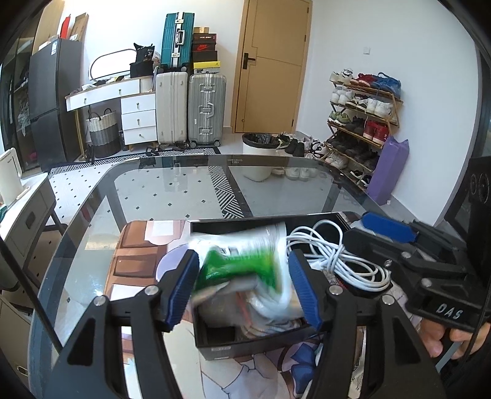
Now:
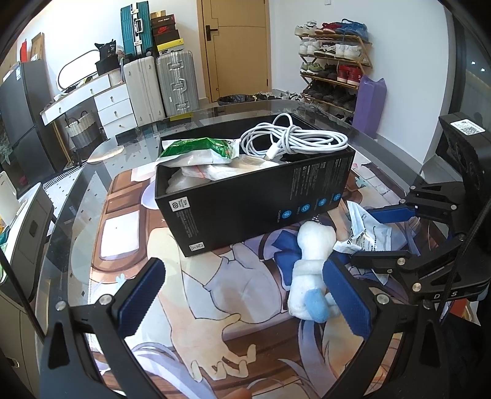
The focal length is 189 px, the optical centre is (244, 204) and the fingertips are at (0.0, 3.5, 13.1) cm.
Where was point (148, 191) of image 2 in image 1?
[164, 264]
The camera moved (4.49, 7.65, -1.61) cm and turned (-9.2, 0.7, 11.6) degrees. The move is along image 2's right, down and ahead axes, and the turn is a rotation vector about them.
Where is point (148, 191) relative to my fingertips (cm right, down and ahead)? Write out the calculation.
Same point in image 1: (164, 264)
Lens distortion: too large to triangulate
Depth by eye ≈ 23.9 cm
Right of the camera ≈ -13.4 cm
Down from the camera ≈ -1.8 cm
Offset = (right, down, depth) - fingertips = (-13.4, -1.8, 23.9) - (0.0, 3.5, 13.1) = (-13.4, -5.3, 10.8) cm
Between the fingers? no
